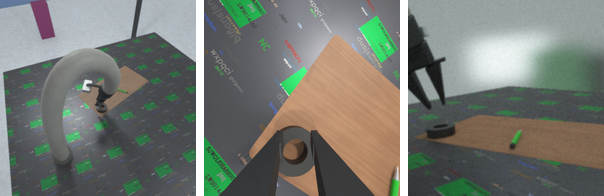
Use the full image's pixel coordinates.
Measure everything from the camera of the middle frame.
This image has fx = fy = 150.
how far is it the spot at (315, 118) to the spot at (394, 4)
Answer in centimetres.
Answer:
~24 centimetres
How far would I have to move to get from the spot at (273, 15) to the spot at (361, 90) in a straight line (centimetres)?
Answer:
~17 centimetres
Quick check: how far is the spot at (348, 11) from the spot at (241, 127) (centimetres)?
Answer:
~24 centimetres
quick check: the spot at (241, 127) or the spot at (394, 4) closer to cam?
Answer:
the spot at (241, 127)
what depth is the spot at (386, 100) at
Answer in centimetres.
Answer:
~25 centimetres
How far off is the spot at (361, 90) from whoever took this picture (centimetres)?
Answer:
~24 centimetres
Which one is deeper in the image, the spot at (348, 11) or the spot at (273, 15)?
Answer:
the spot at (348, 11)
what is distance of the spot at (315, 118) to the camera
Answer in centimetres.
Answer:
~22 centimetres
